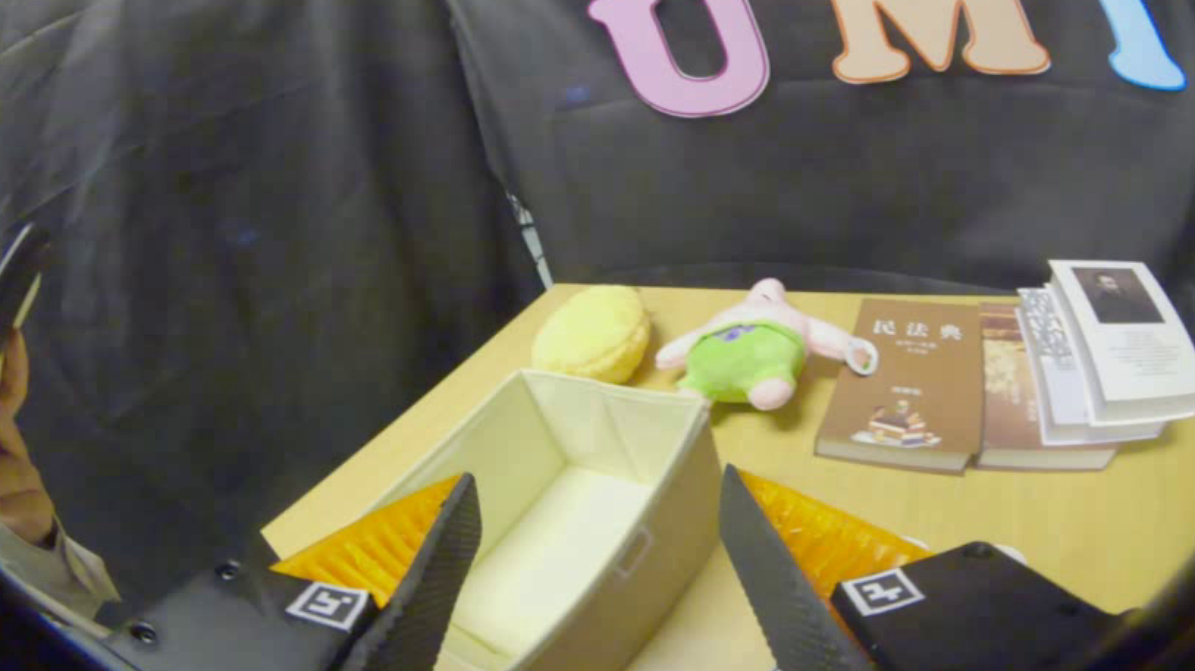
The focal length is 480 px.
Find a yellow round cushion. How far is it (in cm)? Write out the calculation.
Position in the image: (590, 334)
Edges: (545, 320), (650, 341)
Span in pixels = √((650 − 545)² + (341 − 320)²) = 107 px
Actual span ≈ 14.7 cm
Distance from the camera = focal length × actual span / span in pixels = 480 × 14.7 / 107 = 65.9 cm
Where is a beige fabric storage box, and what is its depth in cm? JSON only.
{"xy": [664, 511], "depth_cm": 27.8}
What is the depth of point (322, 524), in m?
0.49
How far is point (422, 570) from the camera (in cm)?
8.3
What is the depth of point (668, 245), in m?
0.94
